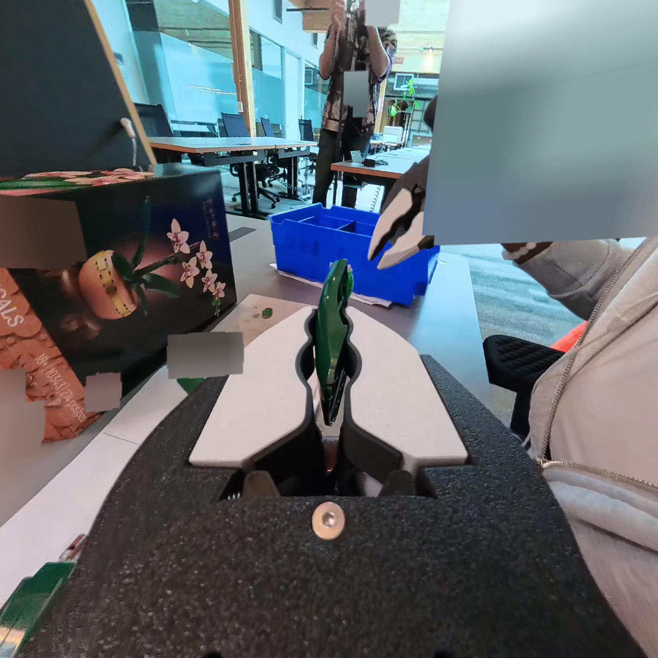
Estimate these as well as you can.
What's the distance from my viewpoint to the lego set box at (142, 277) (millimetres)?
~271 mm
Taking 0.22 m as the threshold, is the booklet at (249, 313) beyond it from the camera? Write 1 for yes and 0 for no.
1
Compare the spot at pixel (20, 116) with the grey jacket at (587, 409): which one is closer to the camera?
the grey jacket at (587, 409)
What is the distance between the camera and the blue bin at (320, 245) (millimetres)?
~486 mm
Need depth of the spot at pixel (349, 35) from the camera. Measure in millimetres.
~1707 mm
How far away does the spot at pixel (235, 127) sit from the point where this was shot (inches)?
~134.6 in
